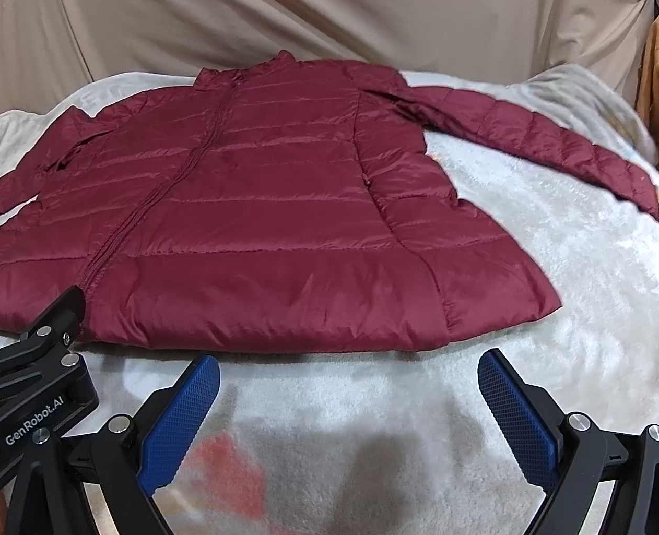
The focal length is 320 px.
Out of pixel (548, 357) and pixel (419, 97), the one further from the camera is pixel (419, 97).
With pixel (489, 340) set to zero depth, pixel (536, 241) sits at 7 centimetres.
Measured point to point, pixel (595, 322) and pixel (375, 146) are 26 centimetres apart.
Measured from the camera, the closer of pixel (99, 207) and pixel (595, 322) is pixel (595, 322).
